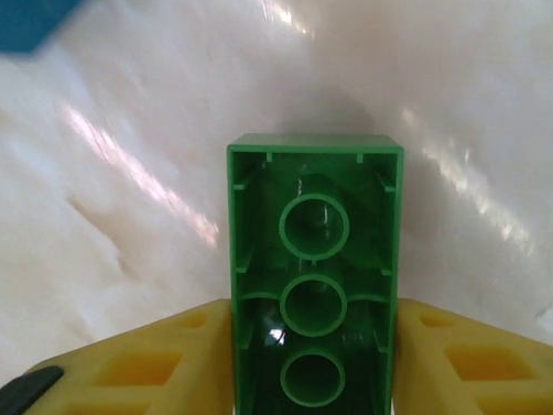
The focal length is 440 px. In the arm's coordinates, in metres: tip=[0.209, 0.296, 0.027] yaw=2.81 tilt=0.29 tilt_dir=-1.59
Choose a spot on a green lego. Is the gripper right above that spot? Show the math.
Green lego: pixel (312, 241)
Going straight down, the gripper lands at: (313, 321)
Offset right in the image ≈ 0.000 m
Offset up in the image ≈ 0.019 m
Image right, in the arm's axes = (cos(yaw), sin(yaw)) = (cos(2.81), sin(2.81)) = (-0.946, 0.326)
Image up, in the arm's axes = (-sin(yaw), cos(yaw)) = (-0.326, -0.946)
Move = offset right * image right + offset up * image up = 0.000 * (-0.946, 0.326) + 0.019 * (-0.326, -0.946) = (-0.006, -0.018) m
Target = tip + move = (0.209, 0.296) + (-0.006, -0.018) = (0.203, 0.278) m
Distance to move = sqrt((-0.006)^2 + (-0.018)^2) = 0.019 m
Lined up (within 0.02 m)? 0.019 < 0.02, so yes
